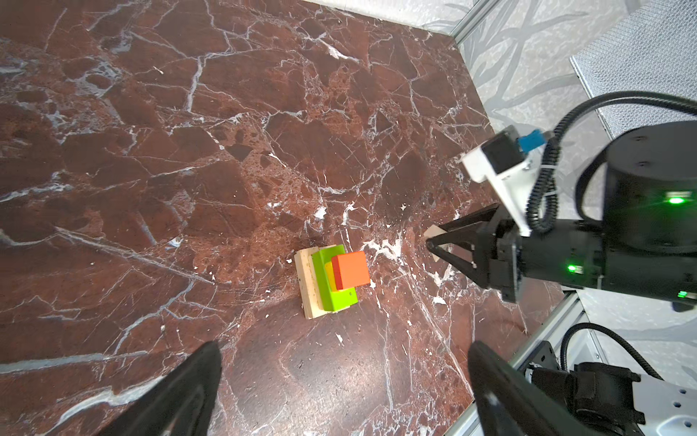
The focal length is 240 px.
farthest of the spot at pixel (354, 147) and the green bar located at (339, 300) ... The spot at pixel (354, 147)
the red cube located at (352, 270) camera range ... 9.1 inches
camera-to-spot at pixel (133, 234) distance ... 9.8 inches
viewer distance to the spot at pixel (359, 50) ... 19.1 inches
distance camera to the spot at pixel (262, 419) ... 10.1 inches
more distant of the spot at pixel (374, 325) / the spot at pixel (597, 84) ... The spot at pixel (597, 84)
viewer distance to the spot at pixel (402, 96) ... 20.1 inches
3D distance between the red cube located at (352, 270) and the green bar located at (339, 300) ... 1.7 inches
